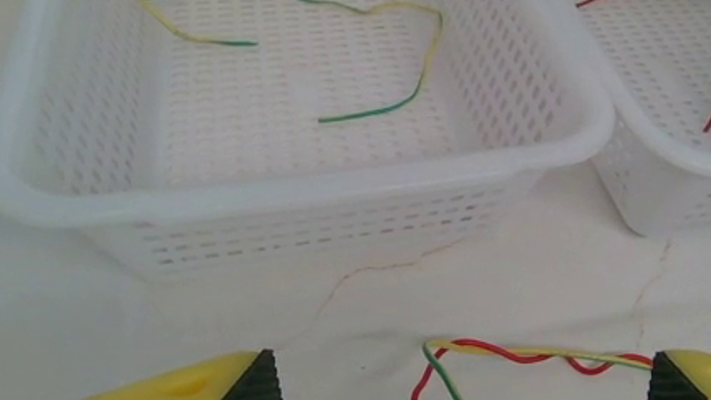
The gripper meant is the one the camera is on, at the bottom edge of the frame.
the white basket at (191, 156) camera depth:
38.3 cm
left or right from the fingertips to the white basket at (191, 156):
left
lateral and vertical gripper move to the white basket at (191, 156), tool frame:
15.7 cm to the left, then 10.3 cm down
